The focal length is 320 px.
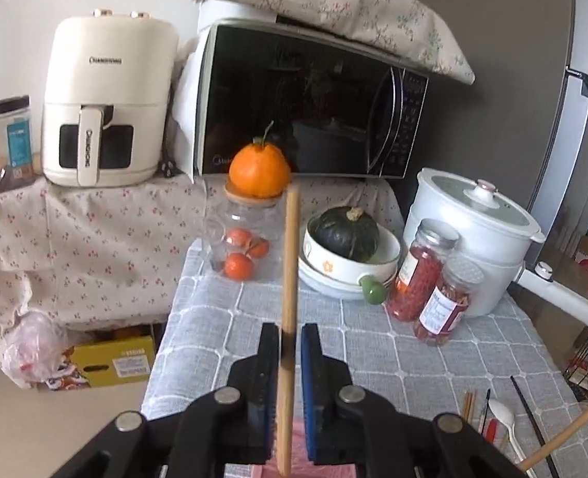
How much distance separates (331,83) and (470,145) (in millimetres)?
411

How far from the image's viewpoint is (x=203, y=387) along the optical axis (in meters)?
0.283

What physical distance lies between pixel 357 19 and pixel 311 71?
123mm

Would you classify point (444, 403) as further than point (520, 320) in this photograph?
No

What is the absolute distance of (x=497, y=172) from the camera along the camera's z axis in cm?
61.4

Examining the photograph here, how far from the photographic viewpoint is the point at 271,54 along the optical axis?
0.414 m

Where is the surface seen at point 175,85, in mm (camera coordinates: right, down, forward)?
(-210, -277, 495)

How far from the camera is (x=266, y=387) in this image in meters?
0.080

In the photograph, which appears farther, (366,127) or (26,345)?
(366,127)

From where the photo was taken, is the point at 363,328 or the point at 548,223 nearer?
the point at 363,328

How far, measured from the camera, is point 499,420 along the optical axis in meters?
0.283

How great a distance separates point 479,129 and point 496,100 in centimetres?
8.8

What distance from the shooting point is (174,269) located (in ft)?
1.836

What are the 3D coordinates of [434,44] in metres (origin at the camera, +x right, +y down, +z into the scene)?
(0.272, -0.383, 0.492)

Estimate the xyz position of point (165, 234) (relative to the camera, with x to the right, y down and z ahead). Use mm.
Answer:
(-226, -10, 528)

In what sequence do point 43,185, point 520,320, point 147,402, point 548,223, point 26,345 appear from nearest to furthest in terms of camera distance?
point 147,402, point 26,345, point 43,185, point 520,320, point 548,223

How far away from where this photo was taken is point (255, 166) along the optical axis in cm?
38.0

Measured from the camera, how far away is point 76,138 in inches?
15.19

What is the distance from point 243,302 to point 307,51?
38.7 centimetres

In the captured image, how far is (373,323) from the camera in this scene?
417 mm

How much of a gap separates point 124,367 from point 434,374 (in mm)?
555

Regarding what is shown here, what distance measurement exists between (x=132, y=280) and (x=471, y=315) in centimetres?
59.0

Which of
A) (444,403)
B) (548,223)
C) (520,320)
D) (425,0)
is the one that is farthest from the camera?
(425,0)
